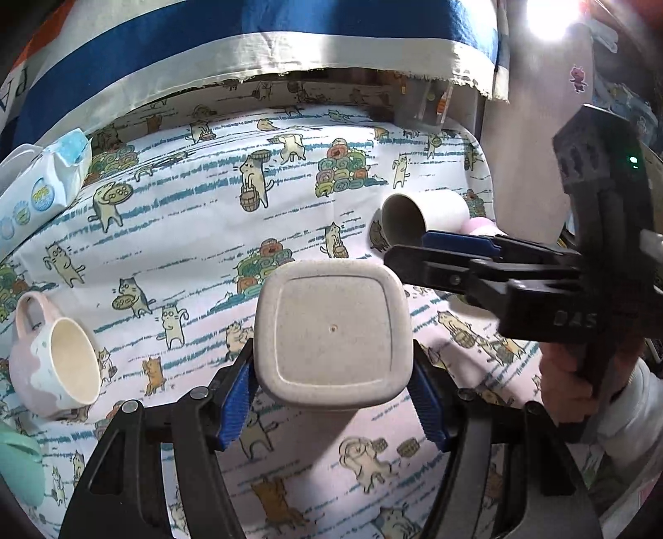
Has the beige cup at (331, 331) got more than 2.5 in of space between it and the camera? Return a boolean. true
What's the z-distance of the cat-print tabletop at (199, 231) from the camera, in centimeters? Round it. around 20 cm
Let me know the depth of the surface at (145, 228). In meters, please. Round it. around 0.17 m
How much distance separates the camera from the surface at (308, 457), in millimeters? around 142 mm
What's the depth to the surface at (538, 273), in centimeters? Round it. around 9 cm
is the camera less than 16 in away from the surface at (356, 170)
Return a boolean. true
